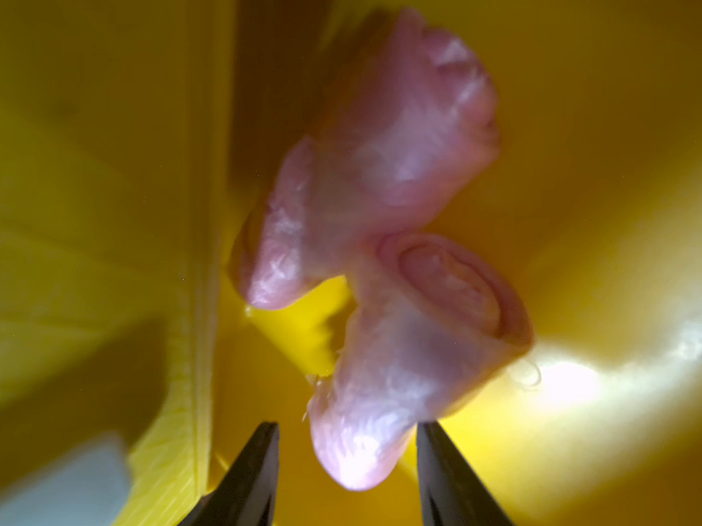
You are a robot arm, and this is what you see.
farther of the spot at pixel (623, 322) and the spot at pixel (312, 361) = The spot at pixel (312, 361)
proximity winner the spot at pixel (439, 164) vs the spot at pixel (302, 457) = The spot at pixel (439, 164)
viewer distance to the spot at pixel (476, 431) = 4.8 inches
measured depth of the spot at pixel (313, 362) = 6.4 inches
